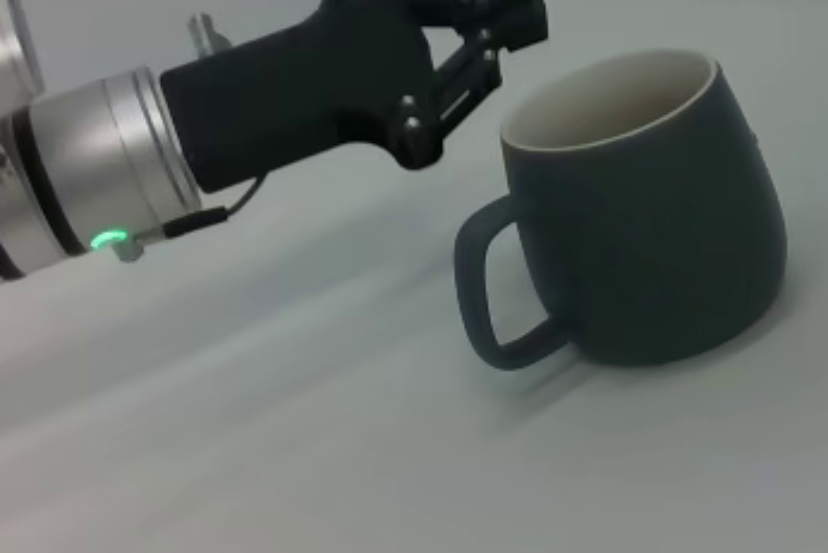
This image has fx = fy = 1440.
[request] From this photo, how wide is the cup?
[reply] Around 114 millimeters.
